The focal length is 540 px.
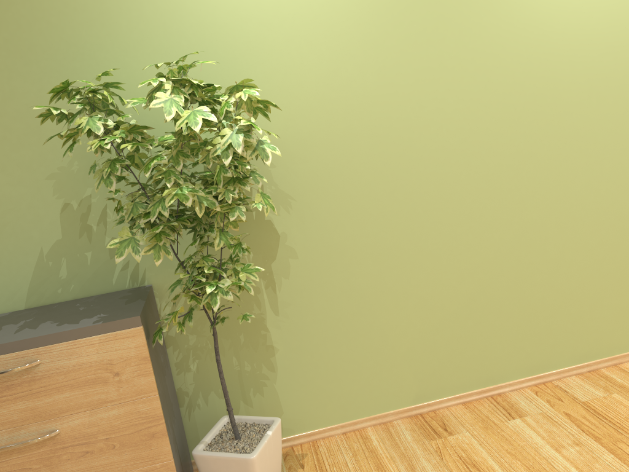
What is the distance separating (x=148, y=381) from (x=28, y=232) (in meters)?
0.88

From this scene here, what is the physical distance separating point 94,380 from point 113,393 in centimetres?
9

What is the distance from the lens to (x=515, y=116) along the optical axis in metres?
2.72

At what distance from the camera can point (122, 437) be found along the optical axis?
2.12m

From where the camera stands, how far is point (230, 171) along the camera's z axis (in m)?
2.00

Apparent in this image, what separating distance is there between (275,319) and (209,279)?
22.2 inches

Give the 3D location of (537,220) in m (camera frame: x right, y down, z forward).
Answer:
(1.16, -0.08, 2.84)

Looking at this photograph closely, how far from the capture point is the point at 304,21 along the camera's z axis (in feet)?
8.03

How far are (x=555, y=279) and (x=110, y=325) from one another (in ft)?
7.35

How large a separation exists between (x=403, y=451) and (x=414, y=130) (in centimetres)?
154

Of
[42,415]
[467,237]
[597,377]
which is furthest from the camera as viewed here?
[597,377]

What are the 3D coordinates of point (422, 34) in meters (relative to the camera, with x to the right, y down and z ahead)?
(0.51, -0.95, 2.56)

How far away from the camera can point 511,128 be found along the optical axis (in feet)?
8.94

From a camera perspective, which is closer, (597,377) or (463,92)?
(463,92)

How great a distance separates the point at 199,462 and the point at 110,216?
113 centimetres

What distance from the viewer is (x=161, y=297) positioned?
254 cm

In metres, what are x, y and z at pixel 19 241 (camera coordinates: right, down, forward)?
(-1.29, 0.02, 2.38)

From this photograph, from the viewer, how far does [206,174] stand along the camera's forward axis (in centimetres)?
216

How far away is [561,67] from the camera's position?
272 centimetres

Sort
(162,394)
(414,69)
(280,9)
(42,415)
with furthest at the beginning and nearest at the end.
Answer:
(414,69) > (280,9) > (162,394) > (42,415)

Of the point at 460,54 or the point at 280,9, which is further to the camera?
the point at 460,54

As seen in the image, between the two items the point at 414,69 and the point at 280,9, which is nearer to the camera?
the point at 280,9

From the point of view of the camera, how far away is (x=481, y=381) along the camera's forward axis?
116 inches
